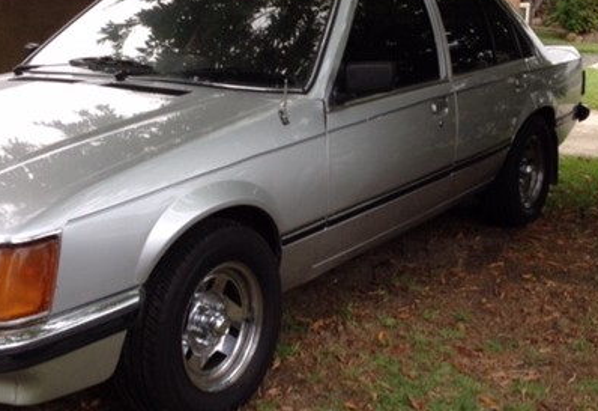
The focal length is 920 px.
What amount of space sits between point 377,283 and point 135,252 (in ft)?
7.61

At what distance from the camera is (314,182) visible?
12.9 feet

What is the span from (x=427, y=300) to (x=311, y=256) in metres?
1.11

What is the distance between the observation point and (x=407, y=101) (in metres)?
4.63

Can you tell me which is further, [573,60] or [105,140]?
[573,60]

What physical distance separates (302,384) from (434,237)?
2.31 m

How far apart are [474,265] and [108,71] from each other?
2475 millimetres

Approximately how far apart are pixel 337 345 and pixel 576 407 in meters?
1.10

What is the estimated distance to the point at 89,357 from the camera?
3.01 m

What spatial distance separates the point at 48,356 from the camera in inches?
112

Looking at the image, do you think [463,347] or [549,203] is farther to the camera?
[549,203]

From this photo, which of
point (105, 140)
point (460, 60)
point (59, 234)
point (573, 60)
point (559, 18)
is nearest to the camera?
point (59, 234)

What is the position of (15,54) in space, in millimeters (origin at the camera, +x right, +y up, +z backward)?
(-2500, 1326, -8153)

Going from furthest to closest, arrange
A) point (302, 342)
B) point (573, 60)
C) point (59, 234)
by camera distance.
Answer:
point (573, 60), point (302, 342), point (59, 234)

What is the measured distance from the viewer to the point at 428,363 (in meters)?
4.17

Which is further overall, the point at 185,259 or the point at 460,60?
the point at 460,60

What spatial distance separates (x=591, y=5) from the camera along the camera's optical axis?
76.5 ft

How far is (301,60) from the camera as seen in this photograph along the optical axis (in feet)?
13.7

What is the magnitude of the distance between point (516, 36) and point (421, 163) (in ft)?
5.48

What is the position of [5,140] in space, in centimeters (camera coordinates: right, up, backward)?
(-109, 24, -344)

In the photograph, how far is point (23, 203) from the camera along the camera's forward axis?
2.91 metres

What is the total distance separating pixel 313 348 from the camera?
4.28 m

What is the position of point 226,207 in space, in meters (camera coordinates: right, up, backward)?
(-0.27, -0.01, -3.43)
